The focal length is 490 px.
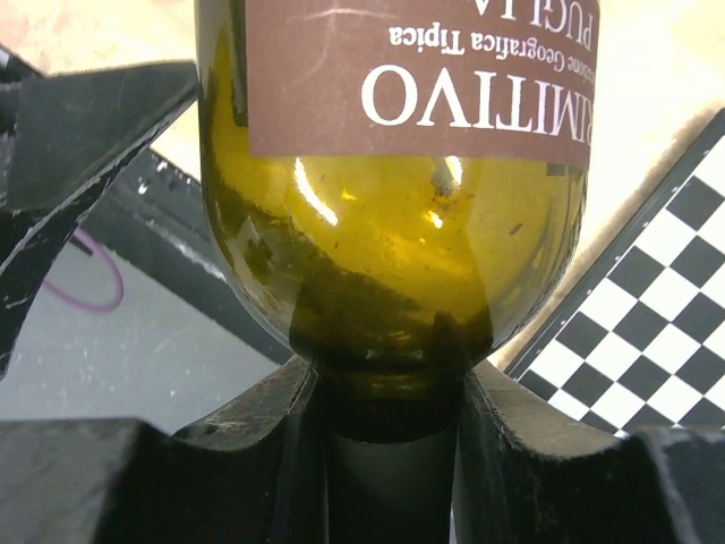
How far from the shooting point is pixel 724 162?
1.226 feet

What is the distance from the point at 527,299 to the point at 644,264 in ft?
1.243

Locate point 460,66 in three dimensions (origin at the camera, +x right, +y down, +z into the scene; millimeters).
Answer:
(14, -29, 69)

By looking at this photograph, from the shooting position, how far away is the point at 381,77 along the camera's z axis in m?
0.068

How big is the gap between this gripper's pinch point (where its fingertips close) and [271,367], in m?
0.383

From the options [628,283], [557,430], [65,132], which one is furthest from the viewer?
[628,283]

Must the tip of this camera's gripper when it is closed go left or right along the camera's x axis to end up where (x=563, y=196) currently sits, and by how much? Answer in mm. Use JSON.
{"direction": "right", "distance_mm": 28}

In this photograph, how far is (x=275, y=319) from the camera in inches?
3.73

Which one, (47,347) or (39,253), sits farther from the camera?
(47,347)

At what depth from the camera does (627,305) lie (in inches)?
16.39

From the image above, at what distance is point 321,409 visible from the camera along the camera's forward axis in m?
0.100

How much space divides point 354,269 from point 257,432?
0.029 m

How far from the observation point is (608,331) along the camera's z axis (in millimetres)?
425

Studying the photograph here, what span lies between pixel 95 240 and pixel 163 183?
3.83 inches

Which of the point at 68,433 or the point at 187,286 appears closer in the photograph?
the point at 68,433

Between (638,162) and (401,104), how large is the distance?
0.412 m

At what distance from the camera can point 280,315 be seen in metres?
0.093

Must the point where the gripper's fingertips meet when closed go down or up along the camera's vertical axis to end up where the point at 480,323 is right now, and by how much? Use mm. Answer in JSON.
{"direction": "up", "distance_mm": 19}

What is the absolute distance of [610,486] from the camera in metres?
0.043

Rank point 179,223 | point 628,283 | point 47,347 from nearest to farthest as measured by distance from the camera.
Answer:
point 628,283 → point 179,223 → point 47,347

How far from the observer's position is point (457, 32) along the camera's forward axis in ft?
0.222

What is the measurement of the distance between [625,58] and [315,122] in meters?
0.415

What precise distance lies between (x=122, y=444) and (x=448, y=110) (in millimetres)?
58

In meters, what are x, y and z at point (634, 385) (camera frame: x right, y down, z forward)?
(0.251, 0.105, 0.432)

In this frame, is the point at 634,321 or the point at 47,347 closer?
the point at 634,321

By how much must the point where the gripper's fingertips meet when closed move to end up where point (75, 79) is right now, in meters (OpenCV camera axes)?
(-0.105, -0.093, 0.024)

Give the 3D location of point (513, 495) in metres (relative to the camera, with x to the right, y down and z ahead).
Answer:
(0.023, 0.033, 0.071)
